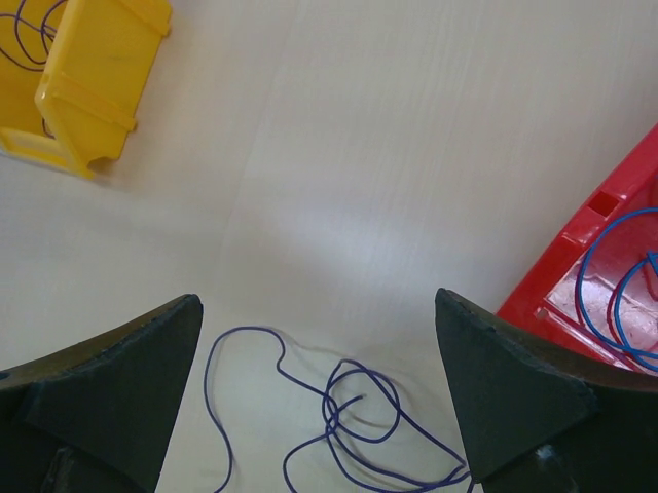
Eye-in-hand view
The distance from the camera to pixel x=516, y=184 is 9 inches.
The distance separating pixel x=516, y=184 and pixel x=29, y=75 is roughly 16 inches.
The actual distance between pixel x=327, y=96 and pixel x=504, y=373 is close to 9 inches.
